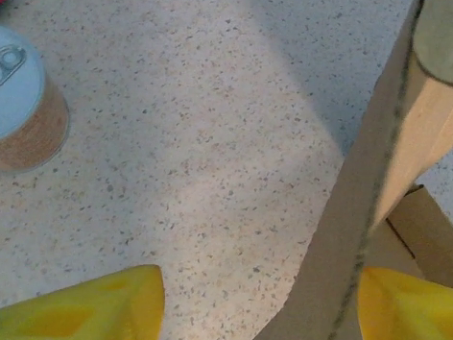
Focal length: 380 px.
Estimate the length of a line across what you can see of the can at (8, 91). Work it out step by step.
Physical size ≈ 8.6 cm
Edges: (8, 29), (8, 169)
Size in the image = 169 - 29 = 140 px
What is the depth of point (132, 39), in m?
0.300
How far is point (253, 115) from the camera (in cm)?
30.3
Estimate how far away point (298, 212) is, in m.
0.286
